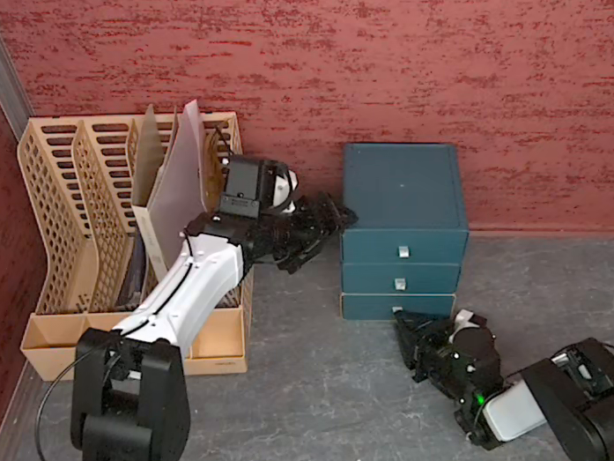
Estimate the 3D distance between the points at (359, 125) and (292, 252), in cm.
32.1
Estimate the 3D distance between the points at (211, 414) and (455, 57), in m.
0.669
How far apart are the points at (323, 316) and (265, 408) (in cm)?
19.8
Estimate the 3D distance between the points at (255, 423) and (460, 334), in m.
0.342
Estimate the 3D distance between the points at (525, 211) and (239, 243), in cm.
70.5
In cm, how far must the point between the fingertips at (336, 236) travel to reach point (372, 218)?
6.2
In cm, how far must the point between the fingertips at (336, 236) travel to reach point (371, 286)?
10.6
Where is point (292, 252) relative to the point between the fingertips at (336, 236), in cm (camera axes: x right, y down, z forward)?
-5.9, 3.0, -9.4
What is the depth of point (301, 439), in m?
0.966
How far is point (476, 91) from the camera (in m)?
1.029
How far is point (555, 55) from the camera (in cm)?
98.0
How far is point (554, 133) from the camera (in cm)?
109.8
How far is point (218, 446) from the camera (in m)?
0.957
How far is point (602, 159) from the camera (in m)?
1.141
